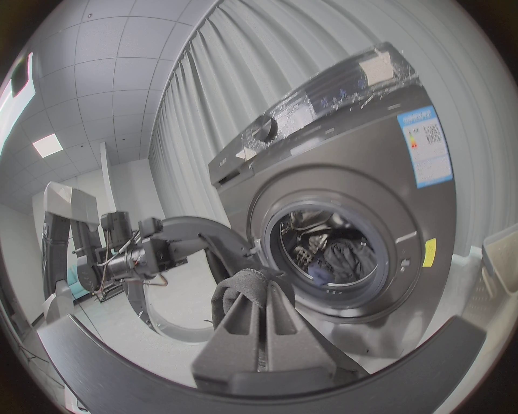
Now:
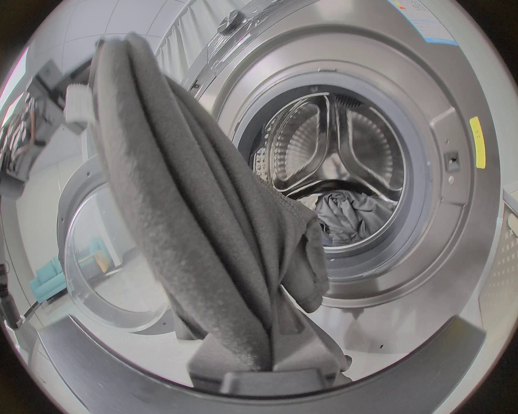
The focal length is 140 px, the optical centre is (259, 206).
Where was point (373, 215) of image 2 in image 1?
[367, 259]
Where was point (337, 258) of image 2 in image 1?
[337, 291]
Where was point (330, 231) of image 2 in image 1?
[334, 271]
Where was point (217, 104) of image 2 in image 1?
[255, 195]
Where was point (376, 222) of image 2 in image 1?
[369, 265]
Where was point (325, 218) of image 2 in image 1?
[331, 261]
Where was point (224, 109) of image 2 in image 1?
[259, 199]
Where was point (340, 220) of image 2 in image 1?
[341, 263]
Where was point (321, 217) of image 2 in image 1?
[328, 260]
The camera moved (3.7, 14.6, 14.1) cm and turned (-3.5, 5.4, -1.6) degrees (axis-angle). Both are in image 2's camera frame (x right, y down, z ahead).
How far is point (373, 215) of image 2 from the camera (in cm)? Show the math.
In image 1: (367, 259)
Lens distortion: too large to triangulate
Depth ~ 30.0 cm
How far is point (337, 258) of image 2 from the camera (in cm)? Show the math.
In image 1: (337, 291)
Lens distortion: too large to triangulate
Depth ~ 25.0 cm
